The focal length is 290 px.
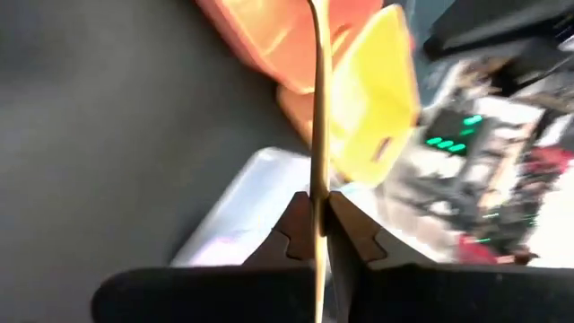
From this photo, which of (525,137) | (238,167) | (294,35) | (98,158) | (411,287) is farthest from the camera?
(525,137)

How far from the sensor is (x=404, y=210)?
3486 millimetres

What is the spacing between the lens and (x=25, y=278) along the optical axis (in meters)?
0.212

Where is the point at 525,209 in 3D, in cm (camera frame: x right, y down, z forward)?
(228.9, 46.5, 276.2)

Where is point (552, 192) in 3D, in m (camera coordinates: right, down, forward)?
(2.470, 0.294, 2.680)

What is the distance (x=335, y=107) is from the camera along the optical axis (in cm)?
40.7

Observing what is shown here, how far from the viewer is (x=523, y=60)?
0.538ft

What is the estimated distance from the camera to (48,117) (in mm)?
189

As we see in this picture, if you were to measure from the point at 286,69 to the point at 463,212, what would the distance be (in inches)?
135.82

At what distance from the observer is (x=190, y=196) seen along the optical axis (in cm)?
29.2

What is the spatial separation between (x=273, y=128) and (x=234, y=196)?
9.0cm

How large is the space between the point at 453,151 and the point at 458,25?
11.276 ft

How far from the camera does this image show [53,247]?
8.55 inches

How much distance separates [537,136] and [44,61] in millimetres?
3700

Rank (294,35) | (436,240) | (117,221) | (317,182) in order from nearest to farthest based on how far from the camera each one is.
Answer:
(317,182) < (117,221) < (294,35) < (436,240)

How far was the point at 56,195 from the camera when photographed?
0.681 ft

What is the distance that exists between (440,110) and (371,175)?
339.0cm

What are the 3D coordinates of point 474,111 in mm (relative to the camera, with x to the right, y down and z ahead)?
(2050, -530, 3137)

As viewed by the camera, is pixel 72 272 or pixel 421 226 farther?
pixel 421 226

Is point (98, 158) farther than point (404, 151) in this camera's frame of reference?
No

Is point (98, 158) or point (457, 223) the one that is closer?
point (98, 158)

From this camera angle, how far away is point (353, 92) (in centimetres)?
42.6

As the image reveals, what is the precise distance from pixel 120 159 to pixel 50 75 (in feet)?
0.241
